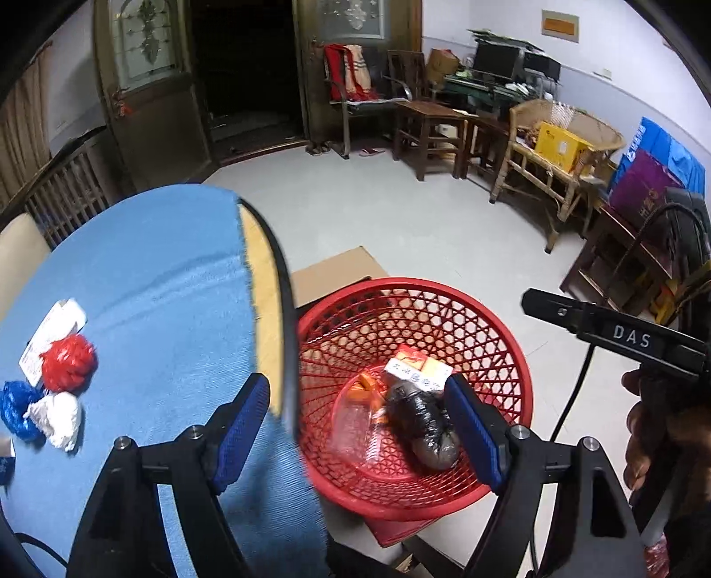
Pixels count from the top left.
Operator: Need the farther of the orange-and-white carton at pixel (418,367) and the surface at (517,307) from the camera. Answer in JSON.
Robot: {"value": "surface at (517,307)"}
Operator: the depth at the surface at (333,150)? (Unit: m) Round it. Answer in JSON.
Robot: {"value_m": 2.06}
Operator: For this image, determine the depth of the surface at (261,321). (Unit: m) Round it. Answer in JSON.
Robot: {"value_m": 0.21}
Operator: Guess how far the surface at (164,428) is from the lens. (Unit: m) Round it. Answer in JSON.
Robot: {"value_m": 0.15}
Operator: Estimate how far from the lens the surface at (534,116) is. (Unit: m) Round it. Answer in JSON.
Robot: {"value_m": 1.08}
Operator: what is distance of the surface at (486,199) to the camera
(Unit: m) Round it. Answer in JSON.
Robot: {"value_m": 1.52}
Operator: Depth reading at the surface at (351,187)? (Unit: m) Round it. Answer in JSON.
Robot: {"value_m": 1.61}
